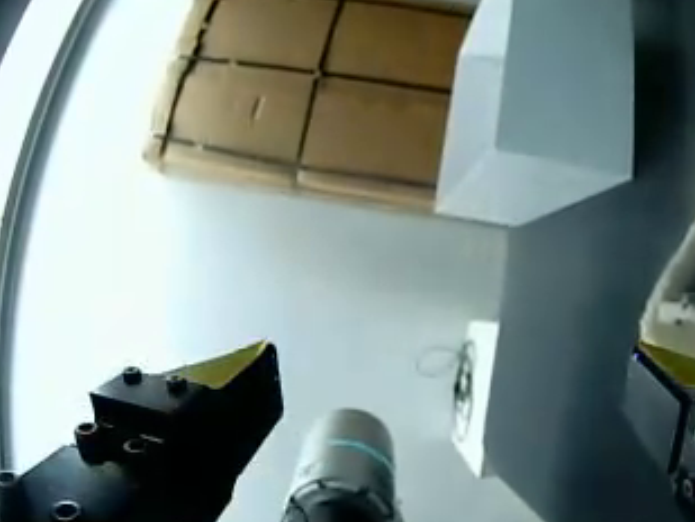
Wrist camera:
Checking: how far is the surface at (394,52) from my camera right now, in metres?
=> Maybe 1.566 m.
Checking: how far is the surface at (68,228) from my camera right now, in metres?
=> Maybe 1.750 m.
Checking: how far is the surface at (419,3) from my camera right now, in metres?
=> Maybe 1.581 m.
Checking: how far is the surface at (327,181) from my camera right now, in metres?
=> Maybe 1.551 m.
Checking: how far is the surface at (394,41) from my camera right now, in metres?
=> Maybe 1.571 m.
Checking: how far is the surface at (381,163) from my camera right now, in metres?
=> Maybe 1.535 m.
